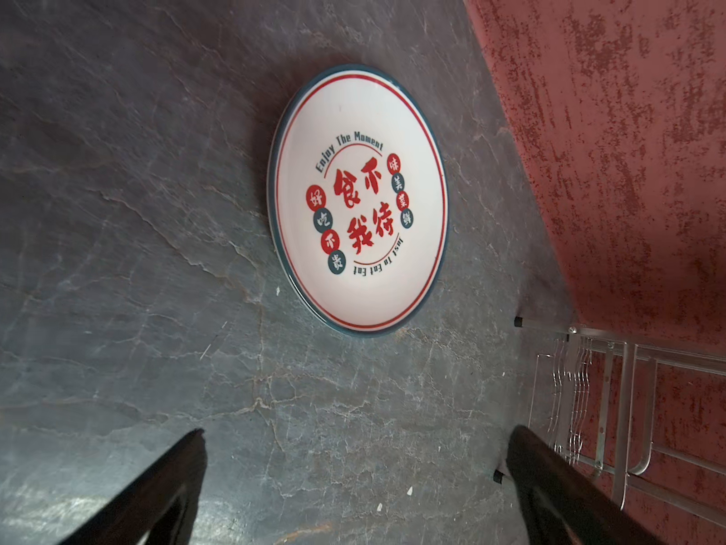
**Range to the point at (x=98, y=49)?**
The camera is separated from the point at (x=98, y=49) by 14.7 cm.

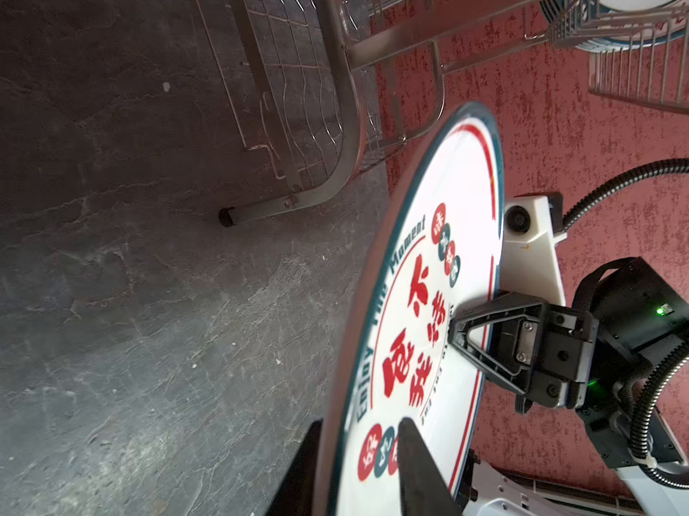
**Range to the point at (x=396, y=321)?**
The camera is separated from the point at (x=396, y=321) by 10.6 cm.

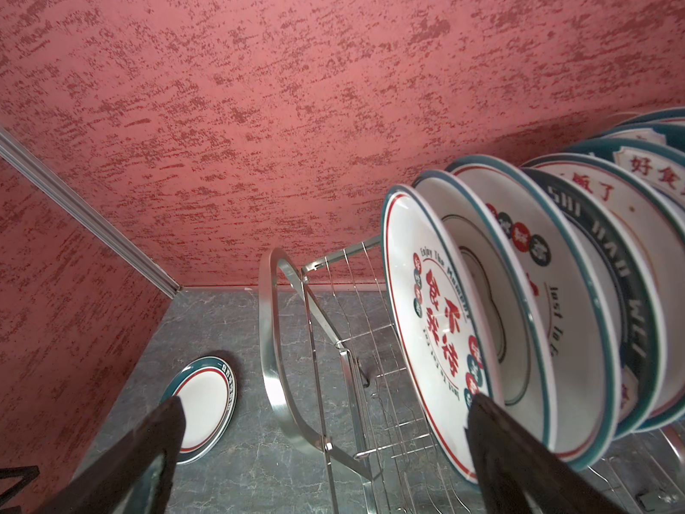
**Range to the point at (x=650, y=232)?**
The camera is separated from the point at (x=650, y=232) by 16.8 cm.

